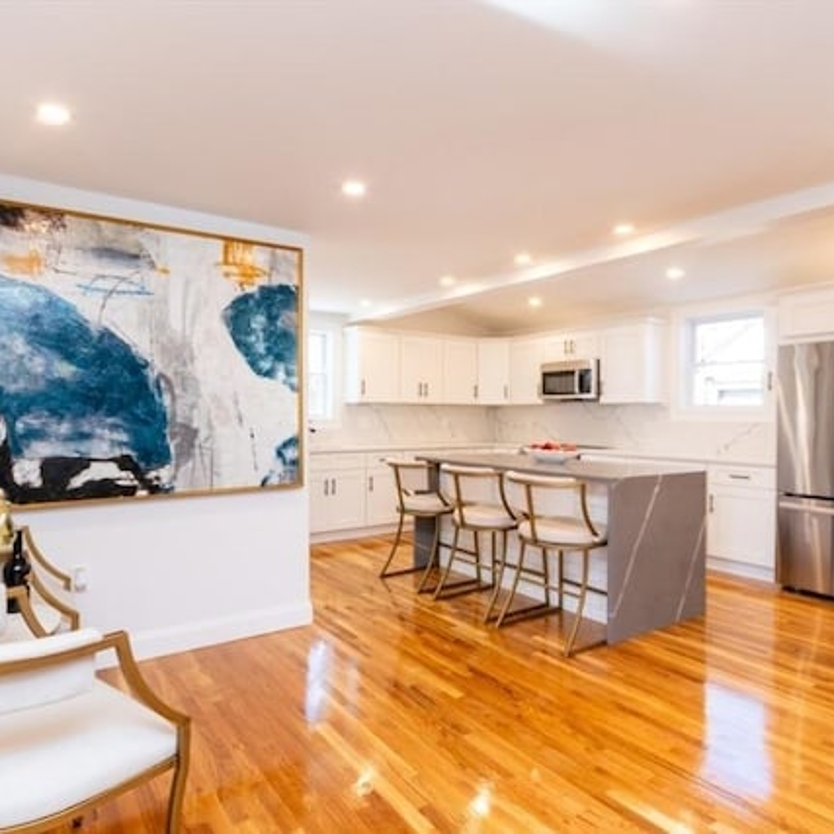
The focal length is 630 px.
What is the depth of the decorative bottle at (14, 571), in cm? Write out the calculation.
Endpoints: (23, 532), (7, 611)
Real span: about 30.9 cm
Span in the image = sqrt((23 - 7)^2 + (611 - 532)^2) = 81 px
Distance = focal length * real span / span in the image = 630 * 30.9 / 81 = 240.3 cm
